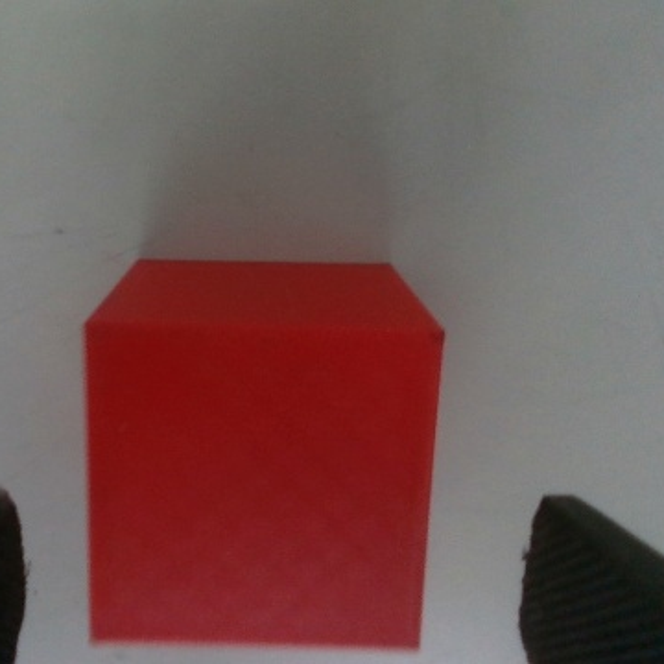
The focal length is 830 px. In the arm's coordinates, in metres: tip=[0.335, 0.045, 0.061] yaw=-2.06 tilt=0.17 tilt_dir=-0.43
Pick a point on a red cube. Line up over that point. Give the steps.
Red cube: at (264, 452)
Where the gripper would land: (266, 561)
Gap right in the image ~ -0.001 m
Gap up in the image ~ 0.019 m
Image right, in the arm's axes = (cos(yaw), sin(yaw)) = (cos(-2.06), sin(-2.06)) = (-0.470, -0.883)
Image up, in the arm's axes = (-sin(yaw), cos(yaw)) = (0.883, -0.470)
Move = gap right * image right + gap up * image up = -0.001 * (-0.470, -0.883) + 0.019 * (0.883, -0.470) = (0.017, -0.008) m
Target = tip + move = (0.335, 0.045) + (0.017, -0.008) = (0.352, 0.037) m
Length of the move = sqrt(0.017**2 + (-0.008)**2) = 0.019 m
Already lined up (within 0.02 m)? 0.019 < 0.02, so yes
